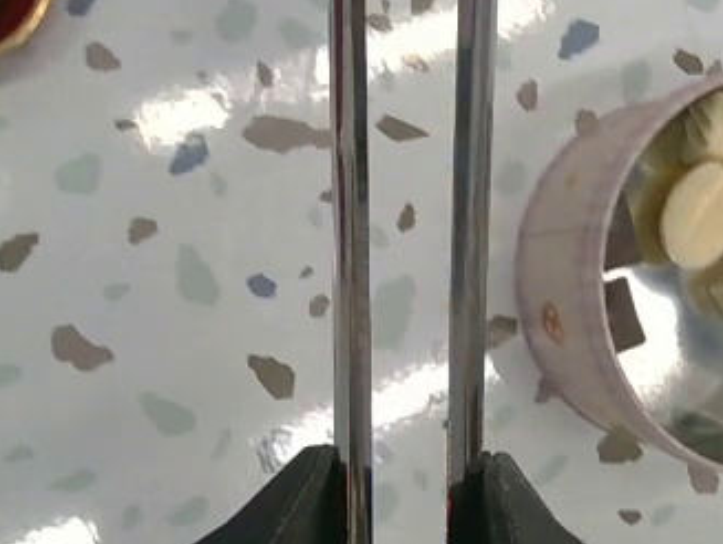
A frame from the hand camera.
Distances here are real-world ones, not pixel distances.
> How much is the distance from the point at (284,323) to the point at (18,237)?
approximately 3.4 in
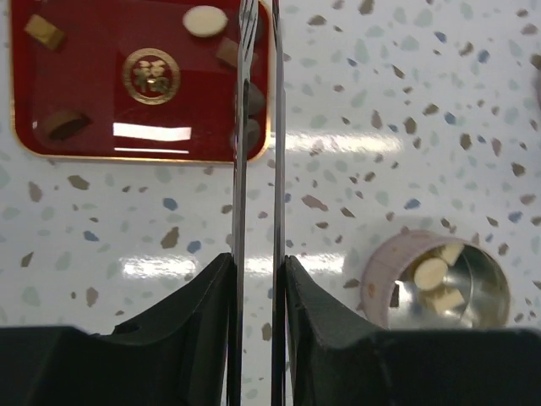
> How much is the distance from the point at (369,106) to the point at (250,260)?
approximately 8.4 in
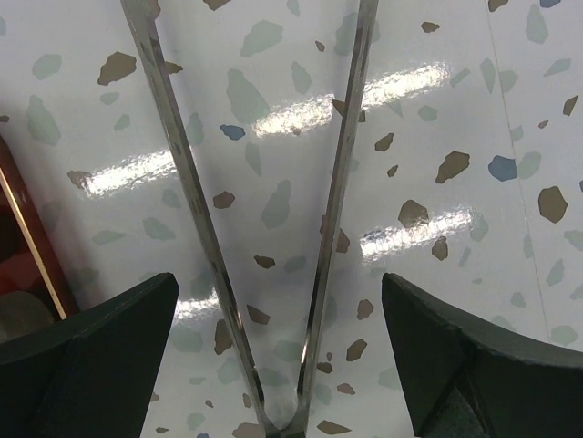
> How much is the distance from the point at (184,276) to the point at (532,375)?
approximately 5.8 in
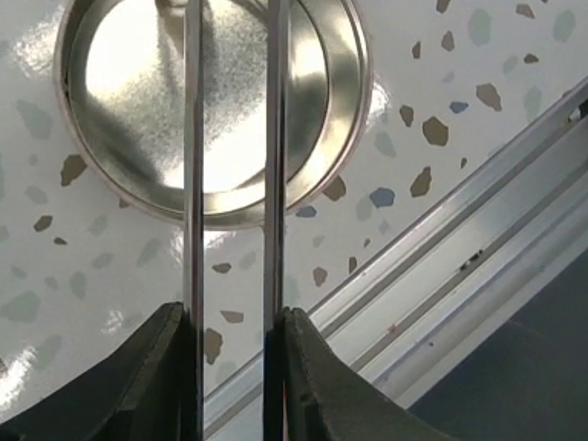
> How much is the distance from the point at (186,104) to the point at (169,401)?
approximately 8.3 in
